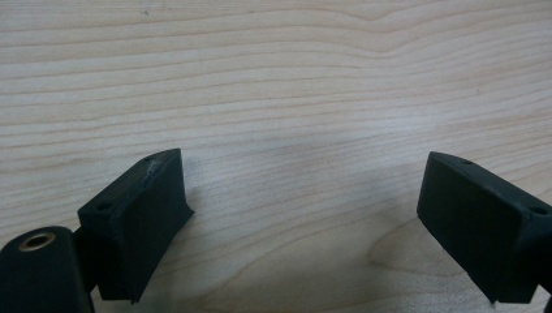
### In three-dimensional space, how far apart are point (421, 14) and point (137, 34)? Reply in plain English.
It's about 15.6 cm.

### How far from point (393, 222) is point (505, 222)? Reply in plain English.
approx 4.5 cm

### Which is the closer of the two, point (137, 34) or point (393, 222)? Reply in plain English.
Pretty sure it's point (393, 222).

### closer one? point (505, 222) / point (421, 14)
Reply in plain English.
Point (505, 222) is the nearer one.

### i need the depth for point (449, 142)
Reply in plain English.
Looks like 12.2 cm.

